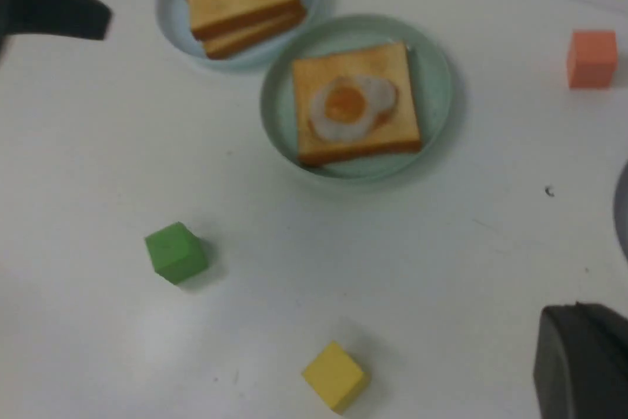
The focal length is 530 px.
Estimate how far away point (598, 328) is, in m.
0.097
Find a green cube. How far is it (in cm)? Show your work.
Location: (176, 250)
Endpoints: (164, 228), (187, 278)
Apparent size = sqrt((187 - 164)^2 + (278 - 228)^2) = 55 px
Physical size ≈ 4.9 cm
Depth = focal length * physical size / apparent size = 530 * 4.9 / 55 = 47.2 cm
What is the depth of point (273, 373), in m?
0.436
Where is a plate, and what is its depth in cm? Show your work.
Location: (350, 32)
Endpoints: (261, 97), (452, 97)
Apparent size = 452 - 261 = 191 px
Physical size ≈ 18.8 cm
Depth = focal length * physical size / apparent size = 530 * 18.8 / 191 = 52.2 cm
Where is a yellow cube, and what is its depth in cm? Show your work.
Location: (337, 379)
Endpoints: (316, 358), (356, 398)
Apparent size = sqrt((356 - 316)^2 + (398 - 358)^2) = 57 px
Physical size ≈ 4.3 cm
Depth = focal length * physical size / apparent size = 530 * 4.3 / 57 = 40.0 cm
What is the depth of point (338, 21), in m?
0.550
